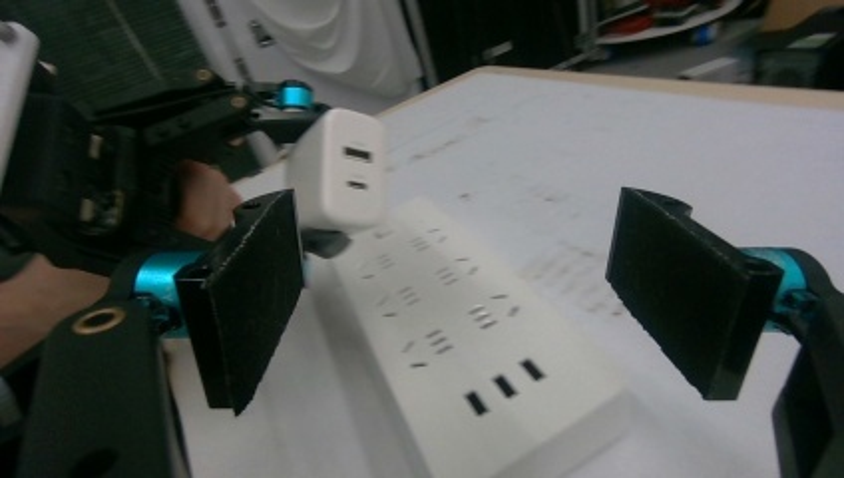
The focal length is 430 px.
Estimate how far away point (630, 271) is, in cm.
10.5
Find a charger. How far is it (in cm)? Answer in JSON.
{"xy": [339, 184], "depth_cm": 16.7}
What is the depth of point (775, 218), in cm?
25.7
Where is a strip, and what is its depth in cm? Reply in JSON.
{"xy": [478, 337], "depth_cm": 20.7}
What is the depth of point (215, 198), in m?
0.239
